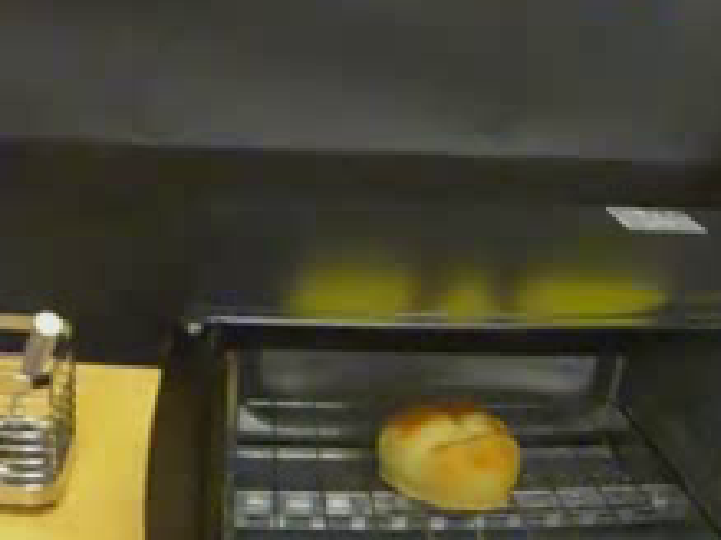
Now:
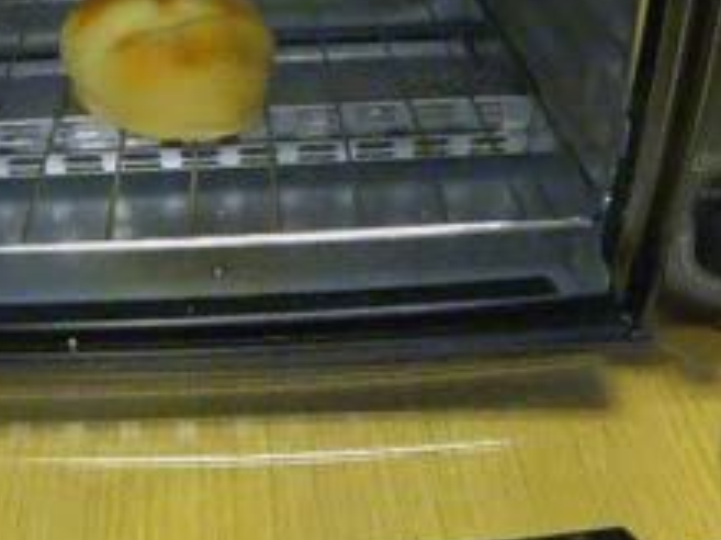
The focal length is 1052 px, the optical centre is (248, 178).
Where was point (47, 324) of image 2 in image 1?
out of view
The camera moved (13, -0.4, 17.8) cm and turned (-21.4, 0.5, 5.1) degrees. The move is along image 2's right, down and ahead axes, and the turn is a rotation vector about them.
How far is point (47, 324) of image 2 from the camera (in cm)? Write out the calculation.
Same point in image 1: out of view, so can't triangulate
Depth ≈ 30.5 cm
